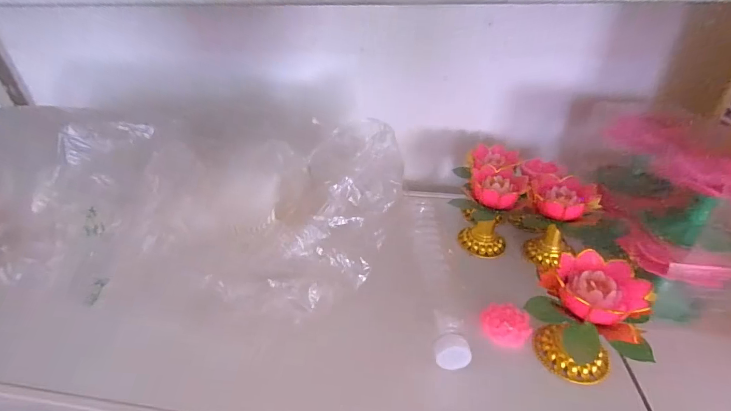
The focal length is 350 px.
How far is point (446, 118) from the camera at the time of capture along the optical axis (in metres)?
0.568

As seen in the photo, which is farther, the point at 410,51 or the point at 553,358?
the point at 410,51

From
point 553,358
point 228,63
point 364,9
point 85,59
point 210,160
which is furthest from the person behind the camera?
point 228,63

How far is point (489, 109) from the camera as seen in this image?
21.56 inches

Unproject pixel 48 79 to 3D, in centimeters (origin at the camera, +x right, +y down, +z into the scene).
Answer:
(-55.8, -22.2, 62.3)

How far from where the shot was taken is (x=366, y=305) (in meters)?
0.392

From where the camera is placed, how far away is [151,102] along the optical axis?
72.4 cm

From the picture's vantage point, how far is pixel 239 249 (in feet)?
1.347

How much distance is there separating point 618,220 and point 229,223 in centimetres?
45.5

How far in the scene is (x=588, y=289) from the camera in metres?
0.298

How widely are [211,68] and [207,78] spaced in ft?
0.080

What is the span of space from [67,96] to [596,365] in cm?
89.7

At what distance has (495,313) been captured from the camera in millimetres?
372

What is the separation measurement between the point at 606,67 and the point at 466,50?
0.613ft

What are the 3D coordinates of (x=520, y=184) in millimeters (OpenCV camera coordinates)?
(193, -26, 439)

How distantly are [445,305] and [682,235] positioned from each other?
242mm

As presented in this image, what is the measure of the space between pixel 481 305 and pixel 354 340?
143 mm

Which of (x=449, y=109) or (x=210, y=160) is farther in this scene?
(x=449, y=109)

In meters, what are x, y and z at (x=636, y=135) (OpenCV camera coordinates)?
(0.312, -0.081, 0.407)

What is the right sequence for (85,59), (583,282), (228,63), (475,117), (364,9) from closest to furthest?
(583,282)
(364,9)
(475,117)
(85,59)
(228,63)

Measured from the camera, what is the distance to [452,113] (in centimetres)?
56.2

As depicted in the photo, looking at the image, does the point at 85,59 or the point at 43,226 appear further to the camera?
the point at 85,59

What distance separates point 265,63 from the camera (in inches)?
22.03
